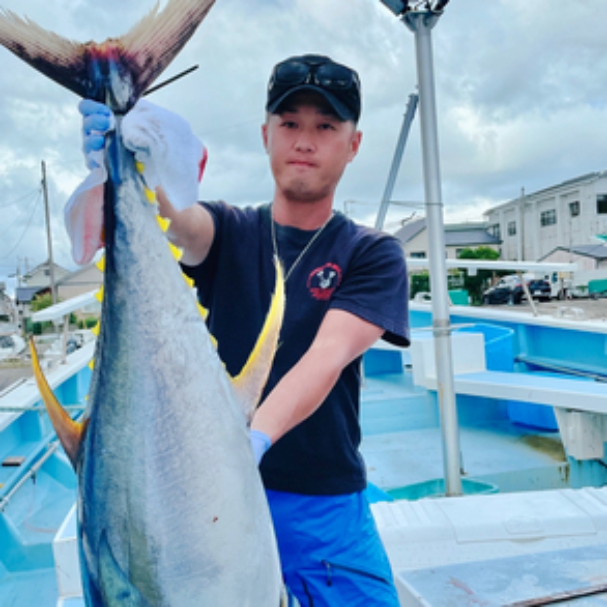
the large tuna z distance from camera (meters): 1.14
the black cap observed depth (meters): 1.53
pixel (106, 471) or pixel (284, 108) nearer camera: pixel (106, 471)
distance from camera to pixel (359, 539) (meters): 1.61
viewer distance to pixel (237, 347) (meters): 1.67
